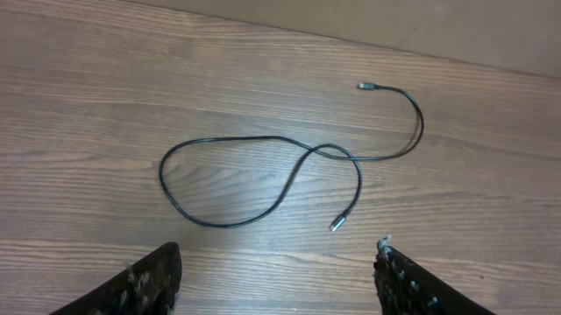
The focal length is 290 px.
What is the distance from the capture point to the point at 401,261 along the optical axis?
79 mm

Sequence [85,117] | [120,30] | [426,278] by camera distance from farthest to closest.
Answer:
[120,30] → [85,117] → [426,278]

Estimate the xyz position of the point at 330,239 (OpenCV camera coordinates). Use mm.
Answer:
(79, 131, 457)

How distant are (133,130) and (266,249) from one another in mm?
272

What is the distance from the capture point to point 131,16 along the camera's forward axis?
455mm

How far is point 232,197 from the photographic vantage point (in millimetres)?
440

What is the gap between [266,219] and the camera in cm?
44.4

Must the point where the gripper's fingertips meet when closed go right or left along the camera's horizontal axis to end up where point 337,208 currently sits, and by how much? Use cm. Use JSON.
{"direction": "right", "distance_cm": 9.3}

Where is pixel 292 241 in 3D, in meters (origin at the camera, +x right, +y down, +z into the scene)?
(0.017, 0.130, 0.446)

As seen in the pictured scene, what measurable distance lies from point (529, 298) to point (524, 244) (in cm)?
9.4

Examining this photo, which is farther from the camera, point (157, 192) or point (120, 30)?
point (120, 30)

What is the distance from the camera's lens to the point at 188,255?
41.6 centimetres

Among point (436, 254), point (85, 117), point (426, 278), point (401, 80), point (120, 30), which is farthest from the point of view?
point (401, 80)

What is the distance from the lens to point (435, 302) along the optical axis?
0.061m

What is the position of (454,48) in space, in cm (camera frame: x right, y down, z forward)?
(32.0, -20.3, 52.1)

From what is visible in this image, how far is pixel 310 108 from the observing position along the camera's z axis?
48.6 centimetres

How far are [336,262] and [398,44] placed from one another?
40.4 cm

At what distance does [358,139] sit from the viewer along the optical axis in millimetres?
493

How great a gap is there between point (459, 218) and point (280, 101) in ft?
1.249

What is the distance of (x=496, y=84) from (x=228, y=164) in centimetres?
55.0

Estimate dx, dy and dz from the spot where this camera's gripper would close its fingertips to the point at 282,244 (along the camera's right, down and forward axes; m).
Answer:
(0.003, 0.101, 0.348)

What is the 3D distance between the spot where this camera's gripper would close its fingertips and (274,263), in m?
0.365

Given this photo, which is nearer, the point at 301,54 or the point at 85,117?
the point at 85,117

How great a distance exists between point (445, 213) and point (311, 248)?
0.252 metres

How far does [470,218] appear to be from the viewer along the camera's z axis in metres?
0.508

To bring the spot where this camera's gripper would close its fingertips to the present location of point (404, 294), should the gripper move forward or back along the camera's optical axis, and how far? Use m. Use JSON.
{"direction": "back", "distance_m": 0.020}

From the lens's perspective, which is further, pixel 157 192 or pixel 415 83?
pixel 415 83
